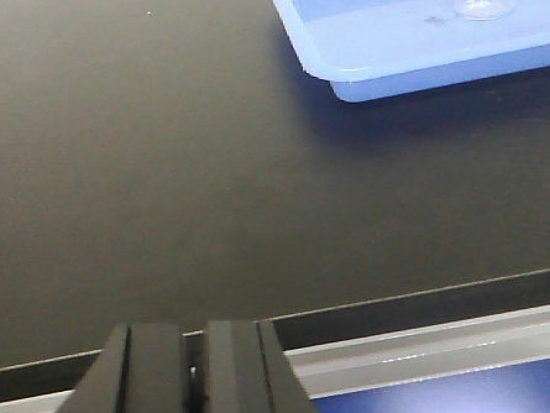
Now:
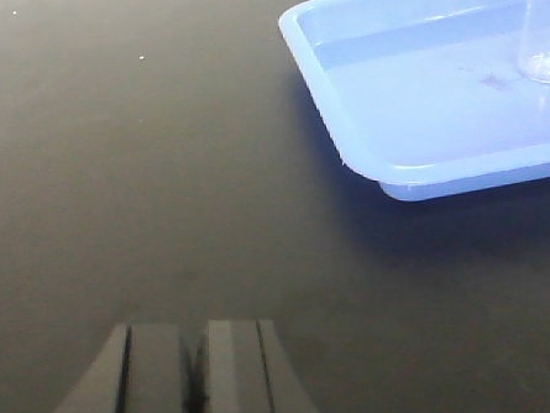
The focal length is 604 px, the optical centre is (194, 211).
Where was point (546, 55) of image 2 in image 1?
[477, 0]
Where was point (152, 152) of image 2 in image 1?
[156, 79]
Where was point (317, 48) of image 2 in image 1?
[295, 1]
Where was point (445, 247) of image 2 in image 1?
[377, 130]
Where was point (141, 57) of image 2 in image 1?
[148, 12]
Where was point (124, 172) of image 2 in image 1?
[132, 93]
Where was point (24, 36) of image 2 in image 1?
[45, 0]
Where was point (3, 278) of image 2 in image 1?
[37, 164]
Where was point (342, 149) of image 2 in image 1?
[303, 61]
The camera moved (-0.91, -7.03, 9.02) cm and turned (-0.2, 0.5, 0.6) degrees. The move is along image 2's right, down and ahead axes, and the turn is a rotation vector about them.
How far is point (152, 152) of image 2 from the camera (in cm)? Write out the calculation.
Match in image 1: (156, 79)
Lens distortion: small
Without the rotation = (156, 79) rotated by (0.2, -0.5, -0.6) degrees = (149, 77)
Disparity in y = 77 - 152 = -75 px
Pixels from centre = 77 - 211 = -134 px
Depth = (focal length * move down - pixels from centre * move ahead) / disparity = (604 * (-7.03) - (-134) * 9.02) / (-75) = (-4246.12 - (-1208.68)) / (-75) = -3037.44 / (-75) = 40.5 cm
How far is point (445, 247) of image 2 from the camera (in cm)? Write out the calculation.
Match in image 1: (377, 130)
Lens distortion: small
Without the rotation = (377, 130) rotated by (0.2, -0.5, -0.6) degrees = (370, 126)
Disparity in y = 126 - 247 = -121 px
Pixels from centre = 126 - 211 = -85 px
Depth = (focal length * move down - pixels from centre * move ahead) / disparity = (604 * (-7.03) - (-85) * 9.02) / (-121) = (-4246.12 - (-766.7)) / (-121) = -3479.42 / (-121) = 28.8 cm
